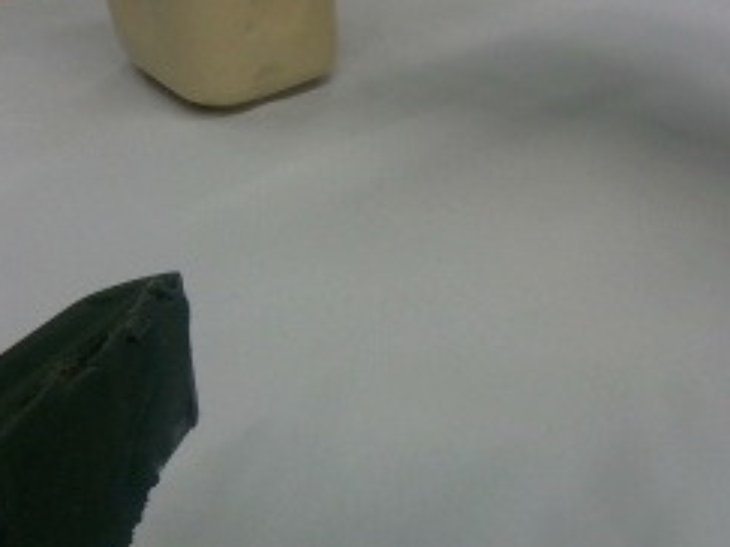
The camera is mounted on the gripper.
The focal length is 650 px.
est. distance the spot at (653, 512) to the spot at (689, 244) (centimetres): 12.1
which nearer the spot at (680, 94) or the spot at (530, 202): spot at (530, 202)
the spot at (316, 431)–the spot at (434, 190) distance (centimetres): 12.1
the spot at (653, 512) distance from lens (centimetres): 16.0
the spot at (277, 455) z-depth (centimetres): 17.5
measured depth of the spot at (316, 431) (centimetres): 18.1
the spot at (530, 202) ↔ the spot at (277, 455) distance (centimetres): 14.5
